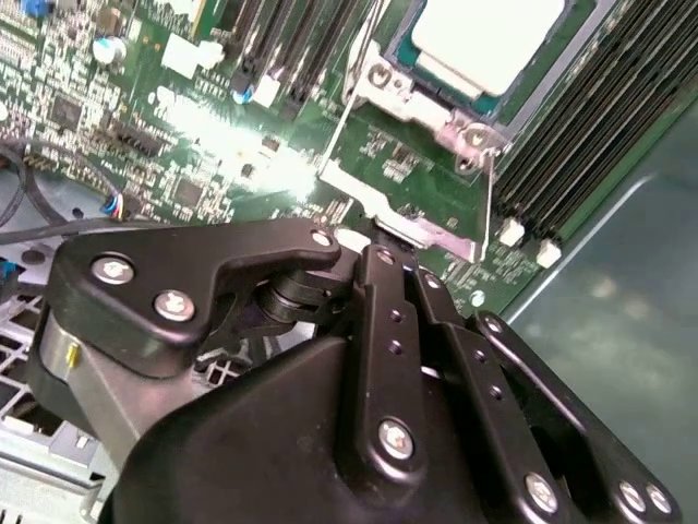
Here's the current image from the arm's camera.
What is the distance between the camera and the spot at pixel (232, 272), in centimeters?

8.9 cm

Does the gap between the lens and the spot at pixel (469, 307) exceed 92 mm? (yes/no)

Yes

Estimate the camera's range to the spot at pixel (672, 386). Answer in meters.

0.130 m

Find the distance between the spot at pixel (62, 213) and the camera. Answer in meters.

0.219 m

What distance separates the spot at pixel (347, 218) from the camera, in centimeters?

20.1 cm

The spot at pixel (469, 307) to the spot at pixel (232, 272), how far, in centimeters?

15.9 cm

